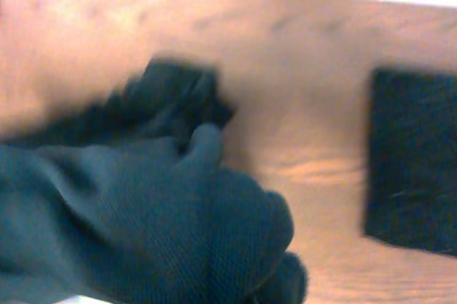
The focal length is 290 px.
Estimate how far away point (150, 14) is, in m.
0.52
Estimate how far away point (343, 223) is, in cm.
43.4
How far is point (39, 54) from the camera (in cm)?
51.3
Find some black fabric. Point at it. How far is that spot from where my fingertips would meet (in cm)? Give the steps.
Where the fingertips would meet: pixel (203, 266), depth ~ 9.5 cm
Black fabric: pixel (430, 204), depth ~ 37.5 cm
Ahead = object depth - fingertip depth = 37.5 - 9.5 = 28.0 cm
Right of the fingertips ~ 29.6 cm
Down from the fingertips ~ 2.4 cm
Total distance = sqrt(ahead**2 + right**2 + down**2) = sqrt(28.0**2 + 29.6**2 + 2.4**2) = 40.8 cm
